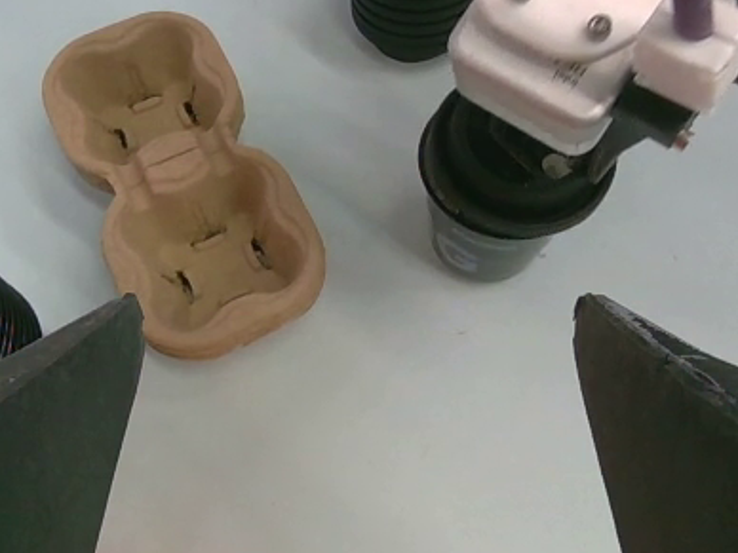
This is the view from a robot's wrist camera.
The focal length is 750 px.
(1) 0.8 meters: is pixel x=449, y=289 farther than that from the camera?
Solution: nope
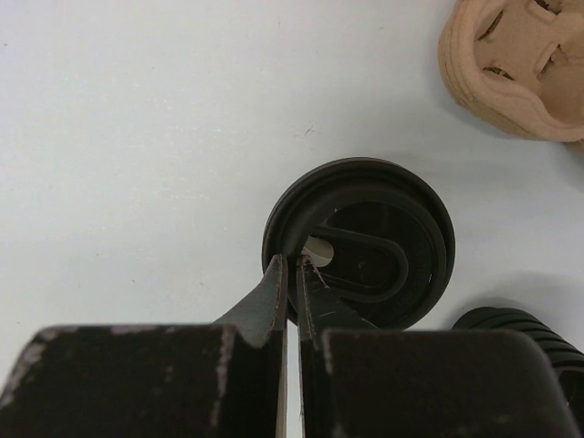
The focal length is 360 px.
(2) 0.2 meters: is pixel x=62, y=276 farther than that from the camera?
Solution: yep
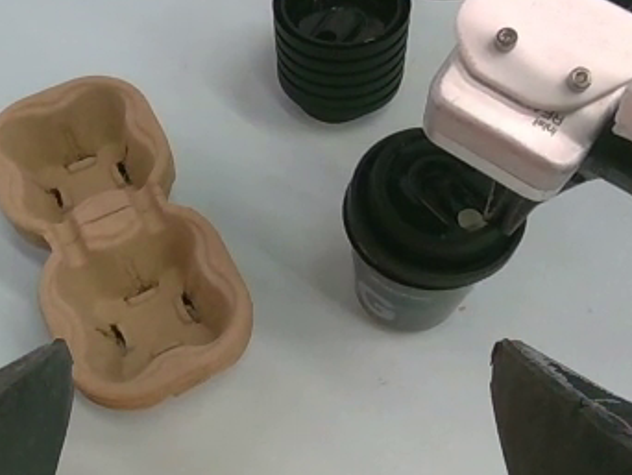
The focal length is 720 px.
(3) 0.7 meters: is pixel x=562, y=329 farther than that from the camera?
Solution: nope
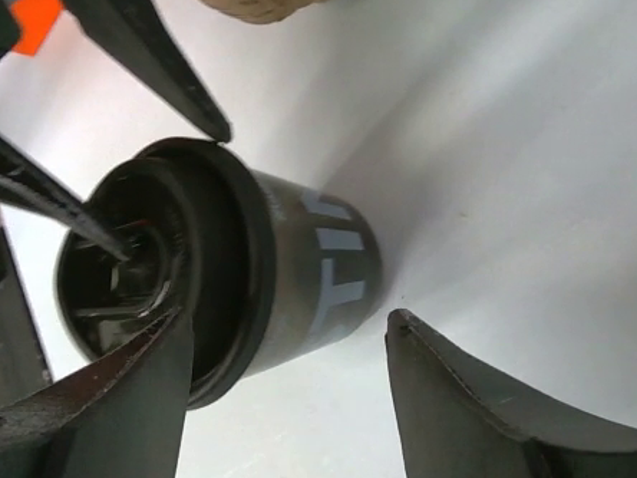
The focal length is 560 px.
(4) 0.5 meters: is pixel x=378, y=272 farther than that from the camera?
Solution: nope
